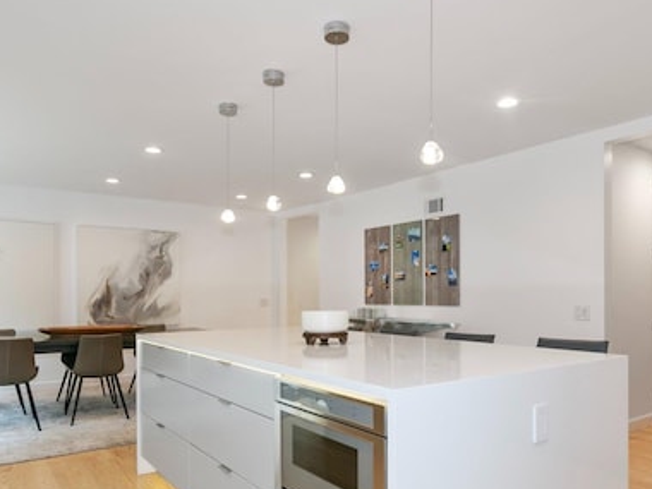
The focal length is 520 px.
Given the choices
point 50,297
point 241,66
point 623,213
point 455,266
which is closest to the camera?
point 241,66

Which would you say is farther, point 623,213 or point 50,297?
point 50,297

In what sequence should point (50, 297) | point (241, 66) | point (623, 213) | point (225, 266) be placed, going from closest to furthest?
point (241, 66), point (623, 213), point (50, 297), point (225, 266)

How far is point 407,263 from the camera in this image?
5.73 meters

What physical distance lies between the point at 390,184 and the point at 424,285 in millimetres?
1267

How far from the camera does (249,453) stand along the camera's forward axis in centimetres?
200

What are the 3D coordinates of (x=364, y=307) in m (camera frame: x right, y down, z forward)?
(0.46, 0.78, 6.23)

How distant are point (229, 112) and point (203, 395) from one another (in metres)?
1.98

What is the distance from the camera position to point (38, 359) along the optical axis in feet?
19.3

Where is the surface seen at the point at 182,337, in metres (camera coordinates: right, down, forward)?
(-0.88, 0.58, 3.14)

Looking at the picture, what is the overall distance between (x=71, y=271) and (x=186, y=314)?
5.17ft

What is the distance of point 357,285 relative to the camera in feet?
21.1

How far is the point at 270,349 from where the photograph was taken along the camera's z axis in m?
2.32

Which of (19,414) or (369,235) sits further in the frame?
(369,235)

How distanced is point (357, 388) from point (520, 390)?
21.6 inches

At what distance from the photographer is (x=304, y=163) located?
505 centimetres

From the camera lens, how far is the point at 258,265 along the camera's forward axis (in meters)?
7.95

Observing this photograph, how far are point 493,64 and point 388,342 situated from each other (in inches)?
64.1

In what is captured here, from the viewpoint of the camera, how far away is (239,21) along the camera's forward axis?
8.11ft

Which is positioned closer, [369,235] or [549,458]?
[549,458]

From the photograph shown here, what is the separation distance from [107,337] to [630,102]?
457 cm

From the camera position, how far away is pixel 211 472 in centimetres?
231

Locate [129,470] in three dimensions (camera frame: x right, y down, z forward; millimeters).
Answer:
(-1309, 1511, 3314)
